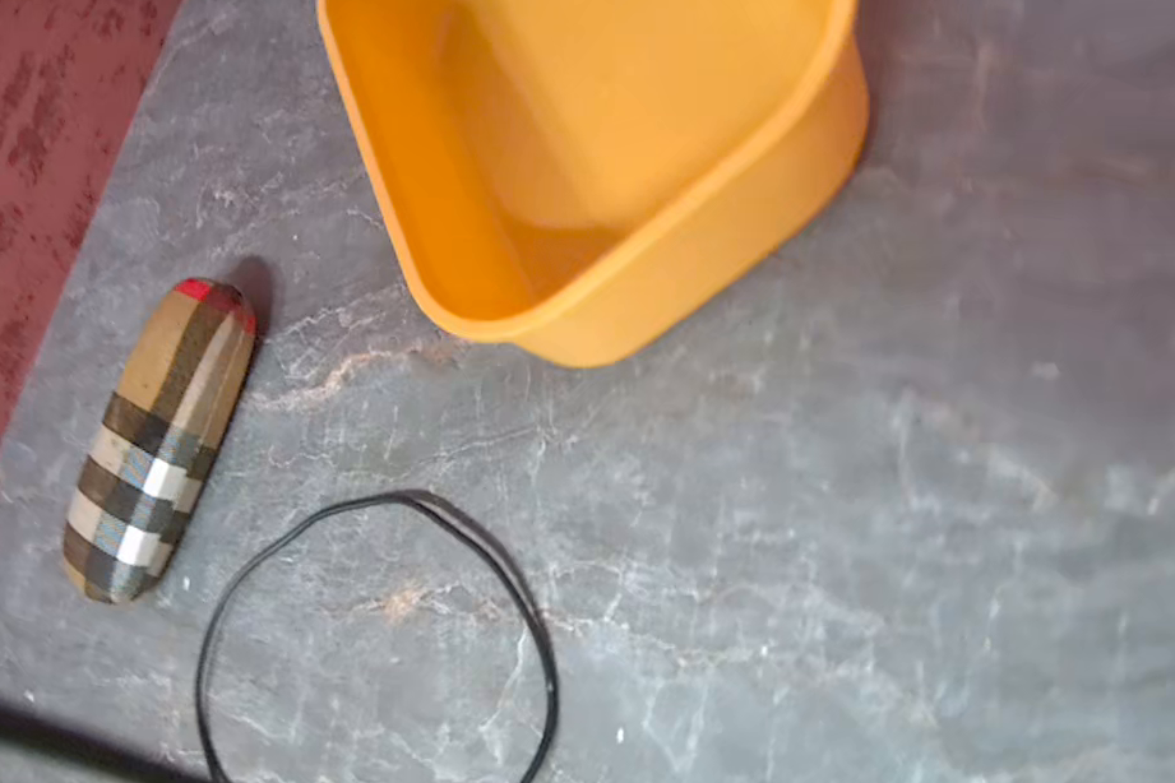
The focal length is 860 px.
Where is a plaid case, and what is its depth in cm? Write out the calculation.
Position in the image: (180, 381)
Edges: (103, 418), (212, 463)
Span in pixels = sqrt((212 - 103)^2 + (463 - 418)^2) = 118 px
Actual span: about 6.0 cm
Depth = focal length * actual span / span in pixels = 860 * 6.0 / 118 = 43.7 cm
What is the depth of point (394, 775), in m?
0.323
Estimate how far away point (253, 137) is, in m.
0.508
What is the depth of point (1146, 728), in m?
0.203
